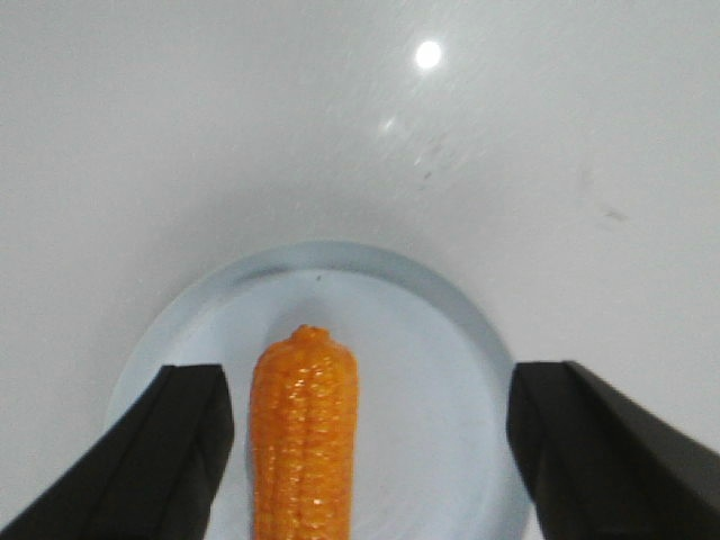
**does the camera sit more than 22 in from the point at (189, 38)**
nope

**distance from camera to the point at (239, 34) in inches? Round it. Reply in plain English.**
The camera depth at the point at (239, 34) is 11 in.

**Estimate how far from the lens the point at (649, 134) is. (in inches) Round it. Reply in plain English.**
The point at (649, 134) is at a depth of 11 in.

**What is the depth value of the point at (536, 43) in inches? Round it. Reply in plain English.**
The point at (536, 43) appears at a camera distance of 11 in.

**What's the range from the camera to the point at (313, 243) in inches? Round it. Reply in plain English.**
The distance from the camera to the point at (313, 243) comes out to 10 in.

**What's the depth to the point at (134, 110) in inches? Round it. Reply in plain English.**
The distance from the camera to the point at (134, 110) is 10 in.

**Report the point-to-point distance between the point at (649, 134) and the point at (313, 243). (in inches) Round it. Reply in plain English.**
The Euclidean distance from the point at (649, 134) to the point at (313, 243) measures 7 in.

